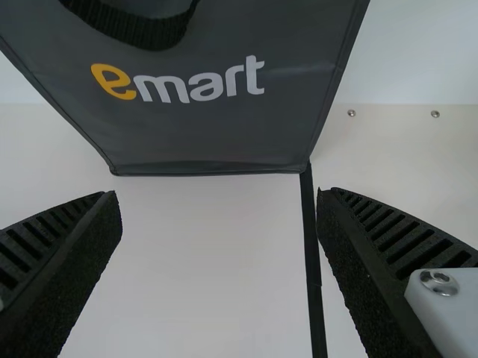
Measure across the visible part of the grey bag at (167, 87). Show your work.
True span ≈ 28.8 cm
Edges: (35, 87), (337, 87)
Span in pixels = 337 − 35 = 302 px
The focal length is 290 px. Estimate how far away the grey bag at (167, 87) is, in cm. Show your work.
Distance = focal length × true span ÷ span in pixels = 290 × 28.8 ÷ 302 = 27.7 cm
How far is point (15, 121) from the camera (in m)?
0.490
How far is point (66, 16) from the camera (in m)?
0.201
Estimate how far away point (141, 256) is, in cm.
39.6
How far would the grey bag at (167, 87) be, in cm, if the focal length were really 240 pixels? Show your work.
Distance = focal length × true span ÷ span in pixels = 240 × 28.8 ÷ 302 = 22.9 cm
